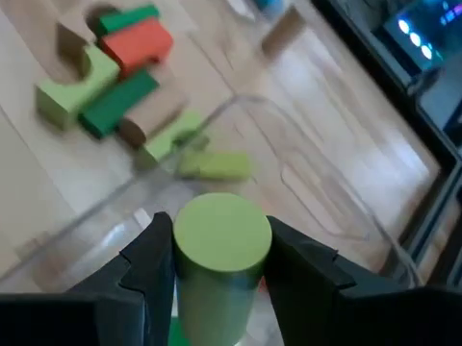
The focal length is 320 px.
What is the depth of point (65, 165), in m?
0.234
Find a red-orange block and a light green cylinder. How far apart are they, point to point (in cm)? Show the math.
Red-orange block: pixel (139, 46), depth ≈ 26.4 cm
Light green cylinder: pixel (221, 226), depth ≈ 9.4 cm
Gap in the image plane ≈ 13.4 cm
Depth gap = 26.4 − 9.4 = 17.0 cm
Straight-line distance = √(gap in the image plane² + depth gap²) = √(13.4² + 17.0²) = 21.6 cm
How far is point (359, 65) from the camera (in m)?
0.450
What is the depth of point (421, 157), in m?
0.430
